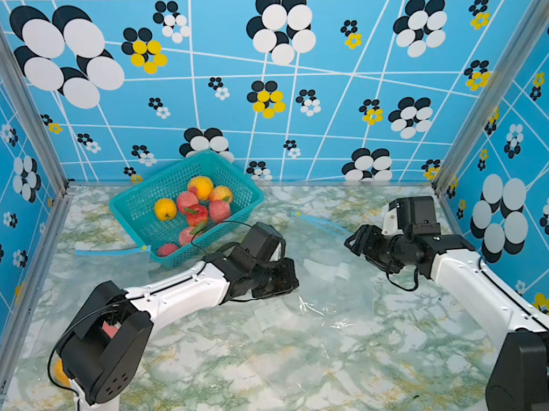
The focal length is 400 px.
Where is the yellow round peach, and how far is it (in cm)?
(166, 208), 110.2 cm
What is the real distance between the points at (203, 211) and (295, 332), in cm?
39.9
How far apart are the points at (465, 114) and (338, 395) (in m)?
0.812
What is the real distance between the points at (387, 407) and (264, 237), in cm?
46.7
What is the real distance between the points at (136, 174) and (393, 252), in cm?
80.0
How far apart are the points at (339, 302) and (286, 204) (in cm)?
33.9
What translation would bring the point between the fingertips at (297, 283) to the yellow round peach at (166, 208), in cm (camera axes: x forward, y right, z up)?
22.6, -32.6, 17.3
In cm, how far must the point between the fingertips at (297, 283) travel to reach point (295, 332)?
12.7
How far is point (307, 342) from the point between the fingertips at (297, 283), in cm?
14.5
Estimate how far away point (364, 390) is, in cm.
84.3
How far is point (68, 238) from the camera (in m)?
1.103
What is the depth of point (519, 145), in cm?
94.5
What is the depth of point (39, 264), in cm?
109.9
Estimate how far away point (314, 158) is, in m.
1.209
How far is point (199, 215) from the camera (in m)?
1.078
